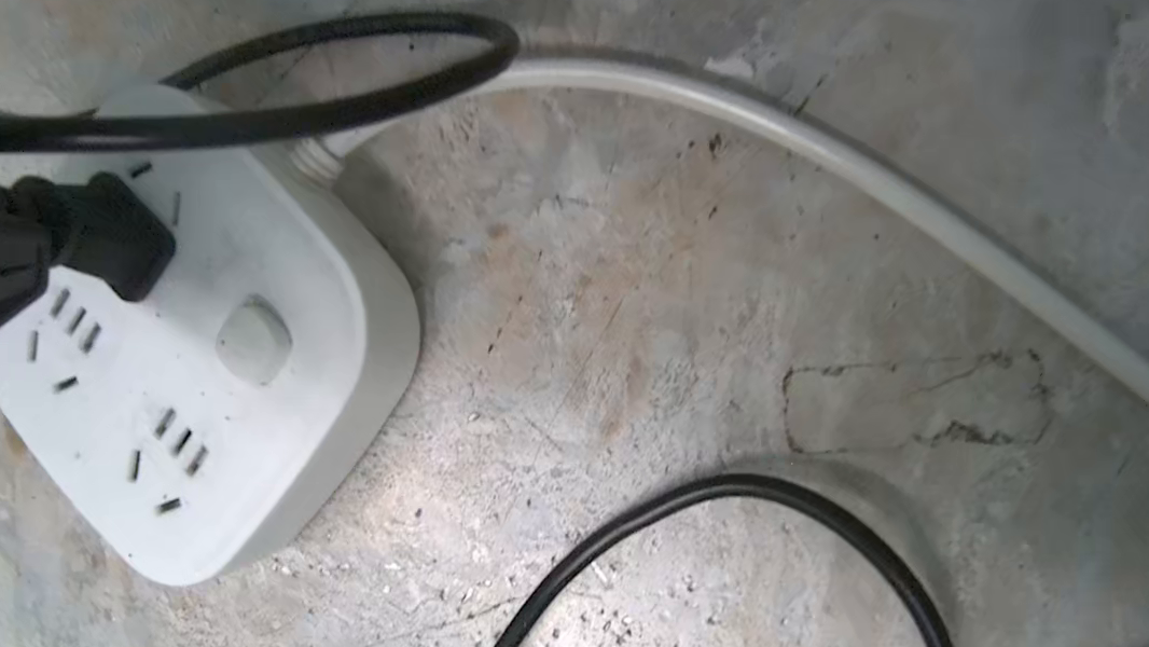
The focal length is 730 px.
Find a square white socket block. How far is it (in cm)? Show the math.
Location: (197, 409)
Edge pixels: (72, 503), (305, 185)
Span in pixels = sqrt((305 - 72)^2 + (503 - 185)^2) = 394 px
Physical span: about 9.8 cm
Distance from the camera = focal length * physical span / span in pixels = 730 * 9.8 / 394 = 18.2 cm
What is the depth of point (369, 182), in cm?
19.4
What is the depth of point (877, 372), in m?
0.165
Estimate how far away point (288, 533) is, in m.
0.189
